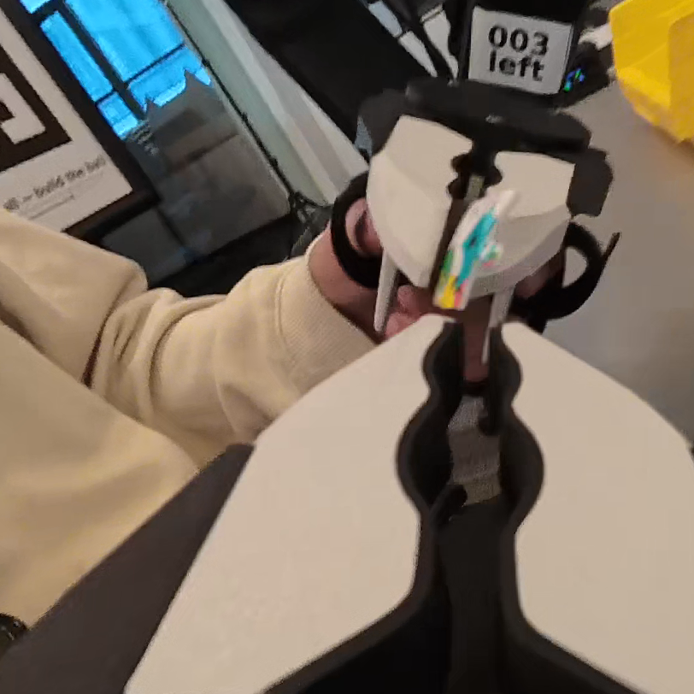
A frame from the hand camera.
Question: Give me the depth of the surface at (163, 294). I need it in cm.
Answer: 48.6 cm

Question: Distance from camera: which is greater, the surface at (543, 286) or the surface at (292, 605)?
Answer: The surface at (543, 286)

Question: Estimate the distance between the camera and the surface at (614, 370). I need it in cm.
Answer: 32.8 cm

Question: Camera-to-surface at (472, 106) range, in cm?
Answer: 25.4 cm

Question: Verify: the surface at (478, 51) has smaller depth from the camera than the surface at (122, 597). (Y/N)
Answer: N

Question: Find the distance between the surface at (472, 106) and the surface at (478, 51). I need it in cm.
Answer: 3.9 cm

